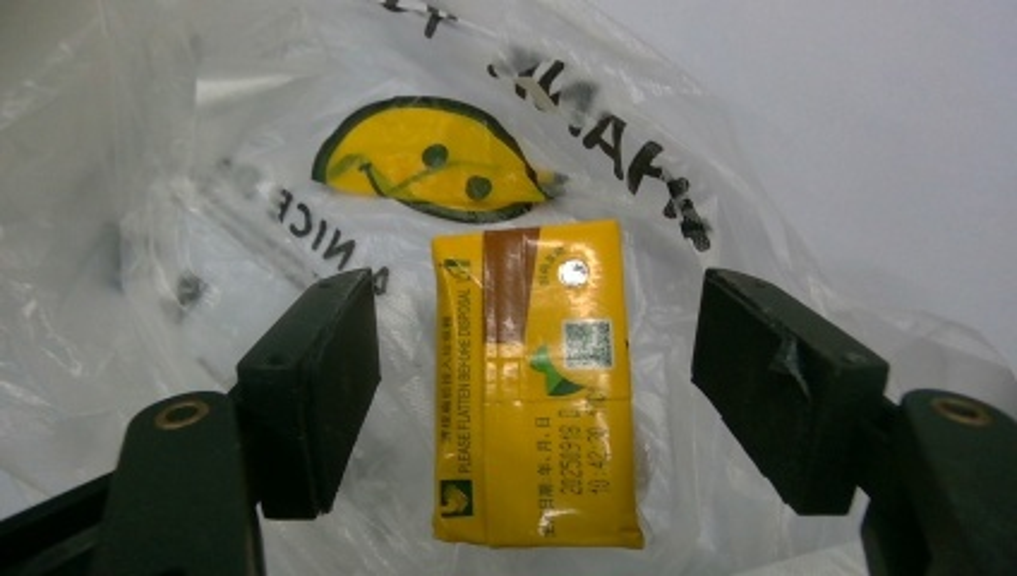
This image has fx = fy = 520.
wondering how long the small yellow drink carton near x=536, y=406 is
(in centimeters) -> 6 centimeters
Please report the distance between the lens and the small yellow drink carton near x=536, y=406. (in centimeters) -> 10 centimeters
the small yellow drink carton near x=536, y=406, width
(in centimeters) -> 4 centimeters
